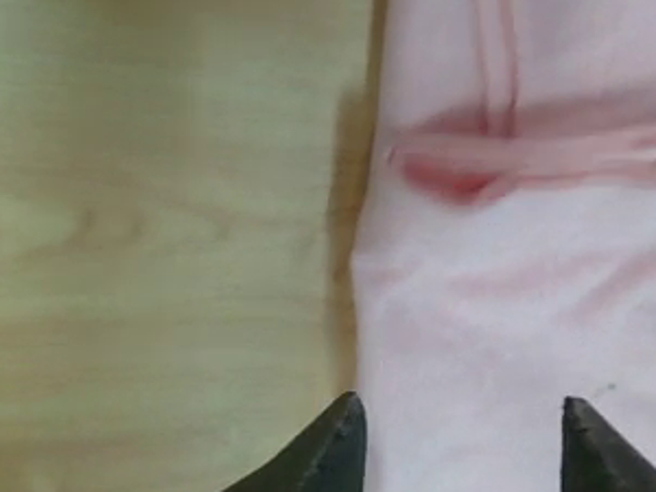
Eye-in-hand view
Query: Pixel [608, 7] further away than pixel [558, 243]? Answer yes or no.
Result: no
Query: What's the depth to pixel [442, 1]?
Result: ~0.17m
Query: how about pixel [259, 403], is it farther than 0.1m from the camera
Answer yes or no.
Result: yes
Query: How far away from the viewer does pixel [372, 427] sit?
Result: ~0.23m
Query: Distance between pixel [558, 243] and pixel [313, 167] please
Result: ~0.07m
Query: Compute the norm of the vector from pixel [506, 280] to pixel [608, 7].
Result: ~0.08m
